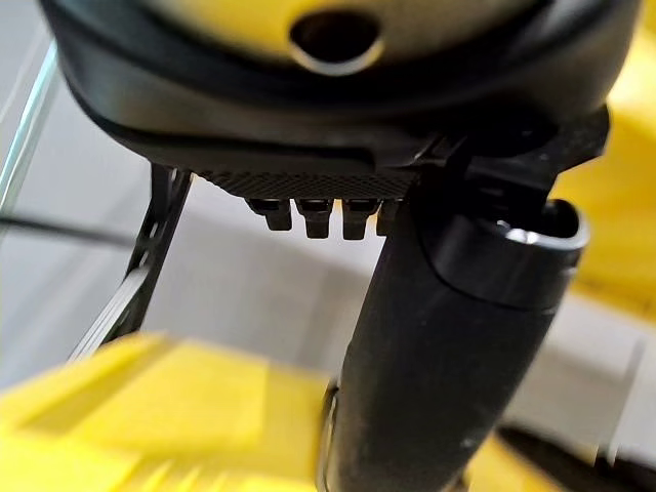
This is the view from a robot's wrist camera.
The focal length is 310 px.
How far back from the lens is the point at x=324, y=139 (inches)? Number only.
2.1
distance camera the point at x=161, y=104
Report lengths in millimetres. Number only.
50
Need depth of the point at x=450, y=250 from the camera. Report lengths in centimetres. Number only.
6.2
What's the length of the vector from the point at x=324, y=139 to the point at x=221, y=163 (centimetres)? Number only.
2.3
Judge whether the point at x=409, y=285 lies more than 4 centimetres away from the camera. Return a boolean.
true
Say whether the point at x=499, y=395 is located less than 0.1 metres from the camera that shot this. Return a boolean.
true
